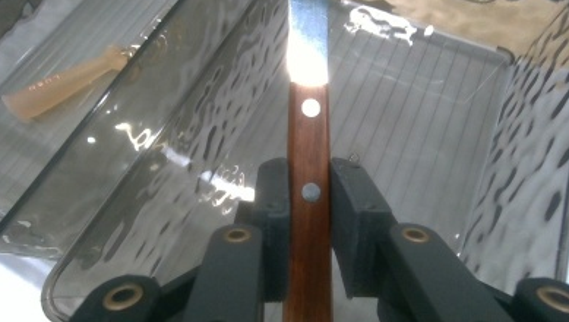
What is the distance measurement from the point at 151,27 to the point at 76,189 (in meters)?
0.163

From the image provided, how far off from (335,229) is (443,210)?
0.442 ft

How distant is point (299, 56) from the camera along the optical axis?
0.097m

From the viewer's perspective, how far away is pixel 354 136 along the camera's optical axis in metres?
0.211

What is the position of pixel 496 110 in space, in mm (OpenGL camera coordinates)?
(144, 34, -216)

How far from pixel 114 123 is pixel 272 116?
4.00 inches

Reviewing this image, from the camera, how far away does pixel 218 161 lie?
0.651ft

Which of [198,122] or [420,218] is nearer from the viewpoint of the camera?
[198,122]

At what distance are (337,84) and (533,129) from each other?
0.383 ft

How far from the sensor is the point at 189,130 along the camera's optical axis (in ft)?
0.490

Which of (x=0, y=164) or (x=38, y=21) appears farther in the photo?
(x=38, y=21)

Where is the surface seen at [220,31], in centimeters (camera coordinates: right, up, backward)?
(-4.1, 8.2, -20.0)

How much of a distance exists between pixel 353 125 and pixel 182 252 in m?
0.134

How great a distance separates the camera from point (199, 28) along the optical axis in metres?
0.179

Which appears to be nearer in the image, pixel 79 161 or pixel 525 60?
pixel 79 161

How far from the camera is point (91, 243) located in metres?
0.116

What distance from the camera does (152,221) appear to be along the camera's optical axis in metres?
0.152

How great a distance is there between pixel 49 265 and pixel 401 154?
0.736ft

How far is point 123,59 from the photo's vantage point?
229 mm

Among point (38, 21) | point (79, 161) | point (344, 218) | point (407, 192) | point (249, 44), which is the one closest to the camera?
point (344, 218)

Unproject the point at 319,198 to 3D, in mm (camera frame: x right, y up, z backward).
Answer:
(10, -10, -88)

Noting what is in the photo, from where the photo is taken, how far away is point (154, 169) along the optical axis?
135 mm

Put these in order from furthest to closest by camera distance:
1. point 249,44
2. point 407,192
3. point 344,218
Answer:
1. point 407,192
2. point 249,44
3. point 344,218
